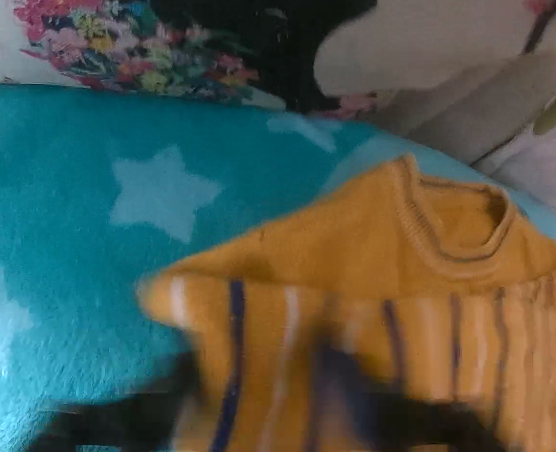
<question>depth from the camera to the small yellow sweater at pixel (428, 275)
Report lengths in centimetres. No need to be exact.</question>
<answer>Close to 15 centimetres.</answer>
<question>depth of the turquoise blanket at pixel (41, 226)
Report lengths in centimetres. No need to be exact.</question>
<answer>Close to 11 centimetres.</answer>
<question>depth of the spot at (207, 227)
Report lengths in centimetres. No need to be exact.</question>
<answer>Close to 14 centimetres.</answer>
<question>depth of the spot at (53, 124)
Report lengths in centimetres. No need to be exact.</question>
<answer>Close to 14 centimetres.</answer>
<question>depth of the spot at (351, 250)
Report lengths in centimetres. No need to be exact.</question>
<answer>Close to 13 centimetres.</answer>
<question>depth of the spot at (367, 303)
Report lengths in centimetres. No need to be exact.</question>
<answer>Close to 12 centimetres.</answer>
